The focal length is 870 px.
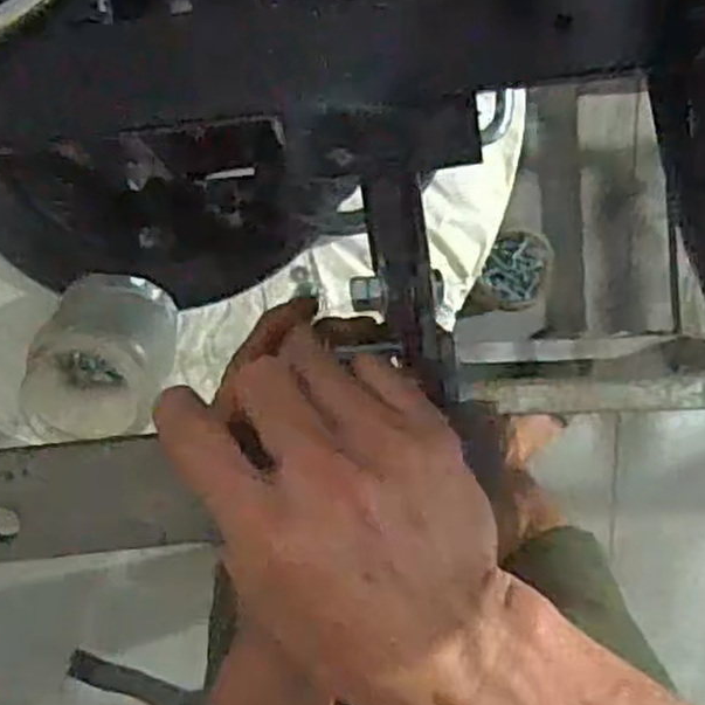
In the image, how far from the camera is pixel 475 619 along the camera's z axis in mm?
294

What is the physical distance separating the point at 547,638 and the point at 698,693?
131.2cm

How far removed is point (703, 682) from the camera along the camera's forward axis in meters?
1.463

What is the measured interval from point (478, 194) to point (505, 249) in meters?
0.581

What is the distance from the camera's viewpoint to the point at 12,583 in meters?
1.505

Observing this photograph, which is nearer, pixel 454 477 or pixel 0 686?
pixel 454 477

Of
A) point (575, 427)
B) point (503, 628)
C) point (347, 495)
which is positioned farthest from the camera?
point (575, 427)

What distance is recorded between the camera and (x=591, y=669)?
0.304 metres

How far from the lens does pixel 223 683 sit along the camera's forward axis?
362 millimetres

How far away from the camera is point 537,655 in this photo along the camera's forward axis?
0.980 feet

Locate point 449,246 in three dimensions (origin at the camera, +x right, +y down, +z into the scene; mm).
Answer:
(83, -94, 762)

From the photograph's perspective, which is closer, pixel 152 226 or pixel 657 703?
pixel 657 703

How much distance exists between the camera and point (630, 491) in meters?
1.438

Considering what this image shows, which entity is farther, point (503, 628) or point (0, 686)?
point (0, 686)

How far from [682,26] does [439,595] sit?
8.64 inches

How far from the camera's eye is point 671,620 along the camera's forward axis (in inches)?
56.72

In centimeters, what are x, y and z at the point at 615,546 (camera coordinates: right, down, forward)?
(40.5, 29.7, 144.5)

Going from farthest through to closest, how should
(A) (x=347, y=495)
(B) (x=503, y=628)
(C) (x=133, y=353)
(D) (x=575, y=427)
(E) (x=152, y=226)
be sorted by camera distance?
(D) (x=575, y=427)
(E) (x=152, y=226)
(C) (x=133, y=353)
(B) (x=503, y=628)
(A) (x=347, y=495)

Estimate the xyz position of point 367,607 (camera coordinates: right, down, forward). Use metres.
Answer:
(0.004, 0.077, 0.277)

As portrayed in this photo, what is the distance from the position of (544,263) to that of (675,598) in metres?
0.566

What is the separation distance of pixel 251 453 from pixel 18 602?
1393mm

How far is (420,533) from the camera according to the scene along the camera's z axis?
28.4cm

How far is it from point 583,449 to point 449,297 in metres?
0.708
